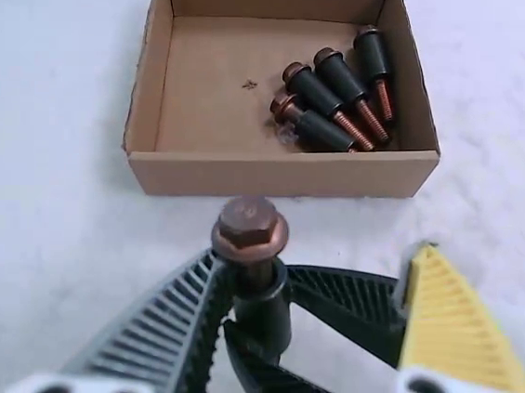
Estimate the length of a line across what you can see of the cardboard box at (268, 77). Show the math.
Actual span ≈ 16.2 cm
Opposite edges: (135, 76), (422, 79)
Span in the image = √((422 - 135)² + (79 - 76)²) = 287 px
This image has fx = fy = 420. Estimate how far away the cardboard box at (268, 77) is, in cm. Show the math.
Distance = focal length × actual span / span in the image = 420 × 16.2 / 287 = 23.7 cm
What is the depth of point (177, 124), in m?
0.256
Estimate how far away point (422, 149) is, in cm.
22.8
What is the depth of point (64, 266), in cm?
21.2
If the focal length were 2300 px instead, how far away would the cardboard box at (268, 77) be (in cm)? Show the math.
Distance = focal length × actual span / span in the image = 2300 × 16.2 / 287 = 129.8 cm
